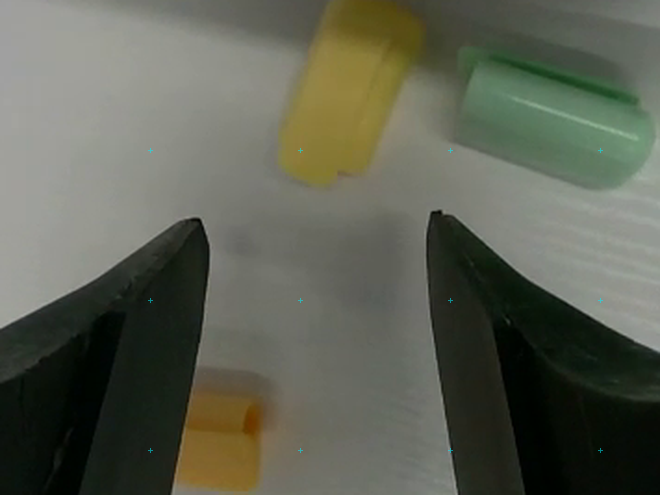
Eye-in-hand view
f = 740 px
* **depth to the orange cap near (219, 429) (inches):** 7
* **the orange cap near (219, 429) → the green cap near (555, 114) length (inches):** 4
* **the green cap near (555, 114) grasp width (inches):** 1
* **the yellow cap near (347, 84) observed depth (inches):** 7
